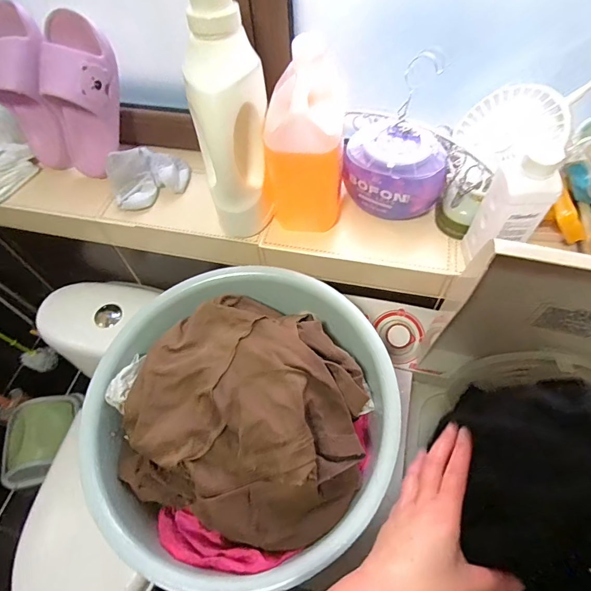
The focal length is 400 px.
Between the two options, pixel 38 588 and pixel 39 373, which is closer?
pixel 38 588

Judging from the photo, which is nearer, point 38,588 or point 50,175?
point 50,175

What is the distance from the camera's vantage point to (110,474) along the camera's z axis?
48.5 centimetres

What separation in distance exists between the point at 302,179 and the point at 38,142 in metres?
0.515

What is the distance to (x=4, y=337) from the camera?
45.60 inches

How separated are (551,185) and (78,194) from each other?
77.1 cm

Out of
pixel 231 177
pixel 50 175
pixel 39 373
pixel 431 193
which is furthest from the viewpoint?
pixel 39 373

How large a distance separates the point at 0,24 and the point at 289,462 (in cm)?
77.1

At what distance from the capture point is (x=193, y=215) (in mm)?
725

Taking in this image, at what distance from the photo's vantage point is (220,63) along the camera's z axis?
489mm

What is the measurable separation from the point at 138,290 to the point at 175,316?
0.982 ft

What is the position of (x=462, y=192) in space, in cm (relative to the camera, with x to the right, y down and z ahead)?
(24.8, -15.3, 58.9)

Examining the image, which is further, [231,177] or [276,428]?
[231,177]

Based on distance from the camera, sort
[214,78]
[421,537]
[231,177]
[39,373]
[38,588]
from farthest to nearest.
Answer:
[39,373] → [38,588] → [231,177] → [214,78] → [421,537]

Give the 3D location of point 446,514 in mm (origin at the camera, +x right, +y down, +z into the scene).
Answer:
(129, 187, 339)

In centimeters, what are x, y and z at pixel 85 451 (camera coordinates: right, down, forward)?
(-25.6, 19.0, 48.3)

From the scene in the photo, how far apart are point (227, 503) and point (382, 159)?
0.500 m

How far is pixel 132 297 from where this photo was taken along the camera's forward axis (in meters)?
0.845

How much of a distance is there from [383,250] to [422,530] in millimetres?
456

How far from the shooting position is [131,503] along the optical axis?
0.484 m

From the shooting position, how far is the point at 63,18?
630 millimetres

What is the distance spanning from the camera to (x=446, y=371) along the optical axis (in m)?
0.629

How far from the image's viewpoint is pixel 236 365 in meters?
0.467
